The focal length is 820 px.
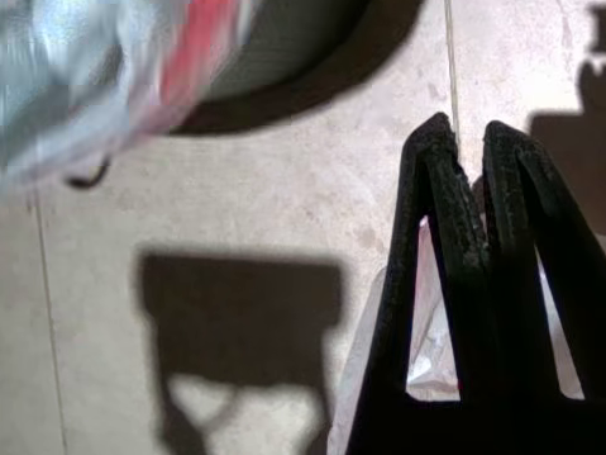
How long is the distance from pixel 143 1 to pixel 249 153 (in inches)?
10.93

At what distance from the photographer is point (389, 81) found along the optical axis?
47.2cm

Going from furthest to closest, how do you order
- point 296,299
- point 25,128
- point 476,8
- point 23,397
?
1. point 23,397
2. point 296,299
3. point 476,8
4. point 25,128

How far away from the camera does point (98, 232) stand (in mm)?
572

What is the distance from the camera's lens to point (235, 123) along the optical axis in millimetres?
519

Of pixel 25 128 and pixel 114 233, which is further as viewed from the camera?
pixel 114 233

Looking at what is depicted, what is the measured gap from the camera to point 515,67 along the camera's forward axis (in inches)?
17.31

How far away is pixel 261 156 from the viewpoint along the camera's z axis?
51.3 cm

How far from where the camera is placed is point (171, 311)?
556mm

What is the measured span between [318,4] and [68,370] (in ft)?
1.095

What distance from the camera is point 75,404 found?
60.6cm

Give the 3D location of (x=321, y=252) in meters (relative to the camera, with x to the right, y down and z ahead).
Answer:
(0.013, 0.014, 0.506)

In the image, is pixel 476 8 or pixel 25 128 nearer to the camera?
pixel 25 128

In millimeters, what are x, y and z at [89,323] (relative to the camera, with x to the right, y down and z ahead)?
(-145, 64, 588)

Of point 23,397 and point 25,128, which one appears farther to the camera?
point 23,397

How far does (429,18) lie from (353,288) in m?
0.169

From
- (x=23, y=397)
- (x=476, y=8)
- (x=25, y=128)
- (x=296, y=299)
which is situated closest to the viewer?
(x=25, y=128)

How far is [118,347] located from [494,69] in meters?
0.318

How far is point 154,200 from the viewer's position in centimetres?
54.9

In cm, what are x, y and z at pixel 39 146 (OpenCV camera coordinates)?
(-8.5, -2.7, 27.7)

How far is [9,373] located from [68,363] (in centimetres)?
5.6

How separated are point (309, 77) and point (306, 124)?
2.9 cm

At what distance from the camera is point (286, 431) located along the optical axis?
21.01 inches
